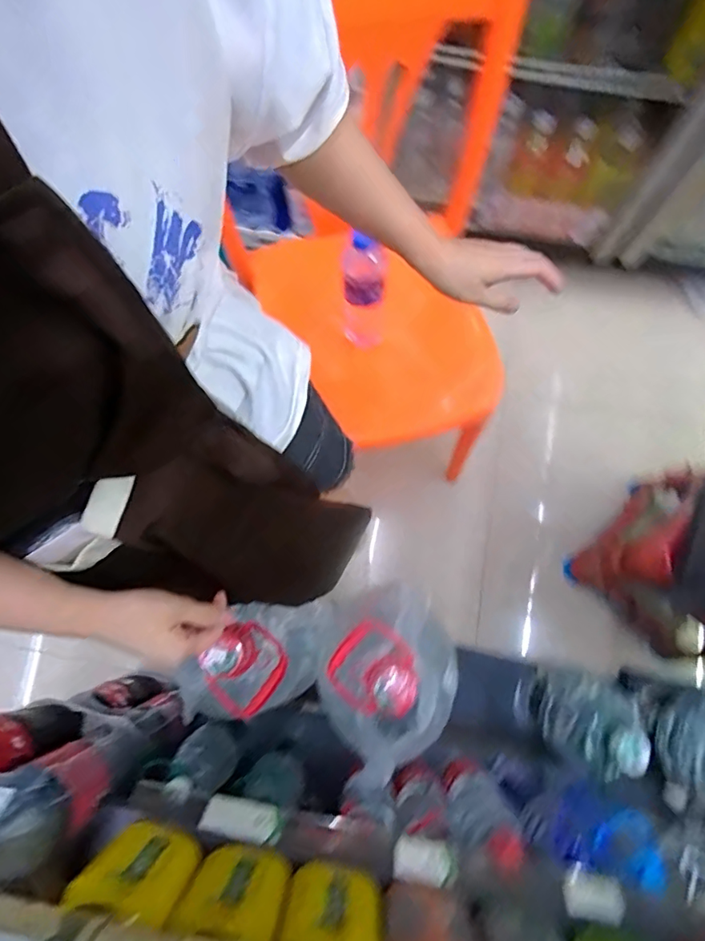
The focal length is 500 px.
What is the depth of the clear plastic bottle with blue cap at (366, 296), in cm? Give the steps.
Opposite edges: (363, 234), (363, 348)
True span: about 16.2 cm
Span in the image = 348 - 234 = 114 px
Depth = focal length * true span / span in the image = 500 * 16.2 / 114 = 71.1 cm
